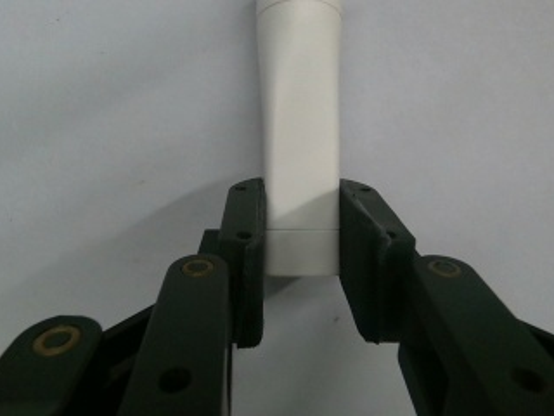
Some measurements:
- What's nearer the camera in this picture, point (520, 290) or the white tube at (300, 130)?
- the white tube at (300, 130)
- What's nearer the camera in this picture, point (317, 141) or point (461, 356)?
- point (461, 356)
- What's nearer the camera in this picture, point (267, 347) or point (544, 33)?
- point (267, 347)
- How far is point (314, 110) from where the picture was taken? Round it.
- around 0.10 m
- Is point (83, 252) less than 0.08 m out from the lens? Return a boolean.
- false
